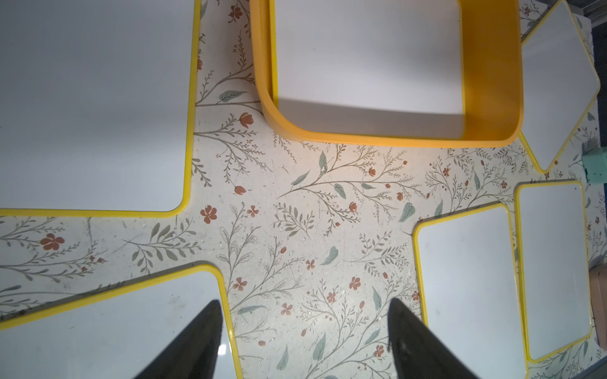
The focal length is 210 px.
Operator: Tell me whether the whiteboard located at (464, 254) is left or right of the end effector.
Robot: Right.
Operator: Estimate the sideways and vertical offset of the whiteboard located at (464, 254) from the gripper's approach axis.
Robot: 258 mm right / 152 mm down.
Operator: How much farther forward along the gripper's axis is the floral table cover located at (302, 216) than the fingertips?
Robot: Around 154 mm.
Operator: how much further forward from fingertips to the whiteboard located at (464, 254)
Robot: Around 196 mm.
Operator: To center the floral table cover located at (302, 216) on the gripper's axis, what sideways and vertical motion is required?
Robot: 1 mm left / 56 mm down.
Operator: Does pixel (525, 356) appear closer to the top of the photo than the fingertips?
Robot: No.
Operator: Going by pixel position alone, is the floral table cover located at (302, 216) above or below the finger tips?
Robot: Above.
